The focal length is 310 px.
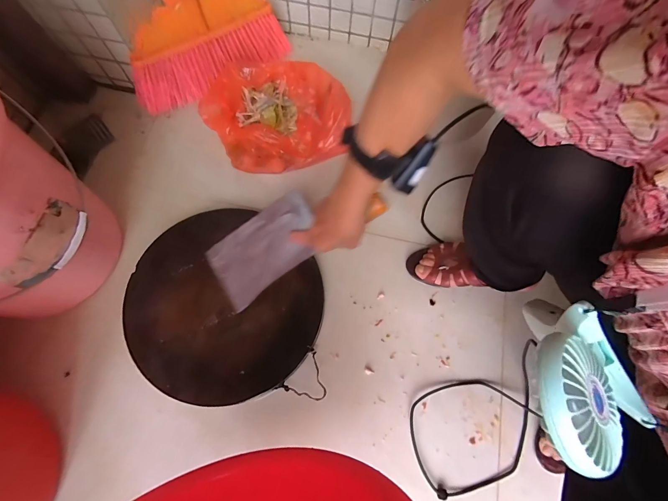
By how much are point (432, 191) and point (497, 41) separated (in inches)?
19.40

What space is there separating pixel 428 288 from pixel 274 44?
2.127 ft

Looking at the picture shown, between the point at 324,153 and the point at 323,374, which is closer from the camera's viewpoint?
the point at 323,374

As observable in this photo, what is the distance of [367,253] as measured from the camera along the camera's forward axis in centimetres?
61.8

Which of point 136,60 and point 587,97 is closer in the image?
point 587,97

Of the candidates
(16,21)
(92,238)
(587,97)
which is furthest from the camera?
(16,21)

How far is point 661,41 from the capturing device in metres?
0.113

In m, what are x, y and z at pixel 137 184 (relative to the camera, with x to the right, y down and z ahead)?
(-0.420, -0.140, 0.672)

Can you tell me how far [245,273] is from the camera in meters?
0.536

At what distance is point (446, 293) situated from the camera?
59.8cm

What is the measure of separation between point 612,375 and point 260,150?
0.601 metres

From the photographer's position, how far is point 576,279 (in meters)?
0.305

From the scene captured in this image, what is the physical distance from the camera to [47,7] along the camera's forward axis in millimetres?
566

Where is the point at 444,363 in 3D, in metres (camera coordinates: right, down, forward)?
(0.196, 0.202, 0.560)

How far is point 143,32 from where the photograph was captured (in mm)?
598

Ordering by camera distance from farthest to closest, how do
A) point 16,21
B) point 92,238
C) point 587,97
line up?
point 16,21, point 92,238, point 587,97

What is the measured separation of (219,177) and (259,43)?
32.4cm

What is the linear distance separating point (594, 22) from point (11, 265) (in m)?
0.608

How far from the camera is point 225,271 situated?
0.549m

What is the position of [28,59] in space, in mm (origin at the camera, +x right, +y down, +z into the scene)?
(-622, -389, 641)

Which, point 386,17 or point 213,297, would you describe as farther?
point 386,17

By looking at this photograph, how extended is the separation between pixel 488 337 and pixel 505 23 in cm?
52.9

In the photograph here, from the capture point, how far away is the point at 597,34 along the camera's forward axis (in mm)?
134
